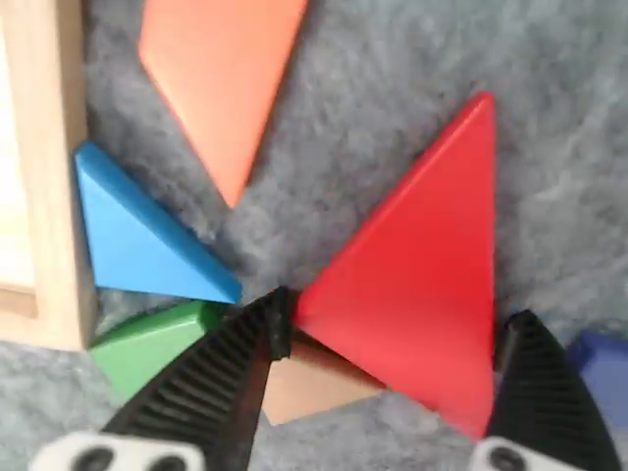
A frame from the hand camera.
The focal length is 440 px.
depth reading for the surface at x=141, y=169 - 104 millimeters
the surface at x=119, y=70 depth estimate - 94 millimeters
the surface at x=479, y=31 distance to camera - 88 millimeters
the surface at x=193, y=209 distance from viewpoint - 109 millimeters
camera-to-surface at x=337, y=426 distance - 141 millimeters
the surface at x=238, y=240 distance from viewpoint - 112 millimeters
